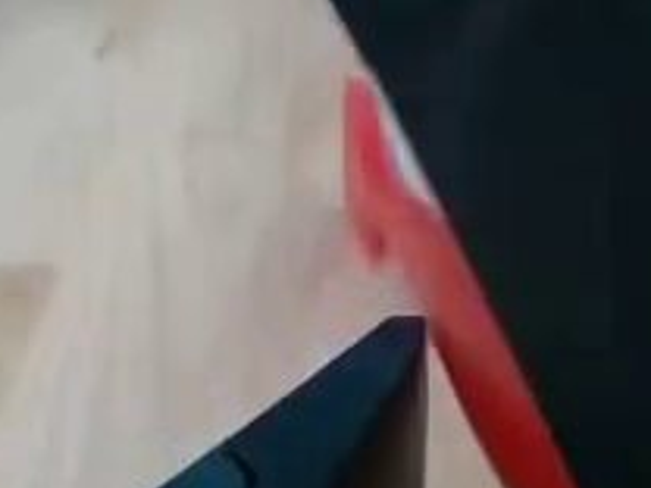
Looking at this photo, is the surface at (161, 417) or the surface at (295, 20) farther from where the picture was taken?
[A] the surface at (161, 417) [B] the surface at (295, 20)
B
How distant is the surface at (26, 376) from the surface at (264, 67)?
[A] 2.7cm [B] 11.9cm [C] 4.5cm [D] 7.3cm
B
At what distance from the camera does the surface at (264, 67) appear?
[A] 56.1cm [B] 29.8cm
B
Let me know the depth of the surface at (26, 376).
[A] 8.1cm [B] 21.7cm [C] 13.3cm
B
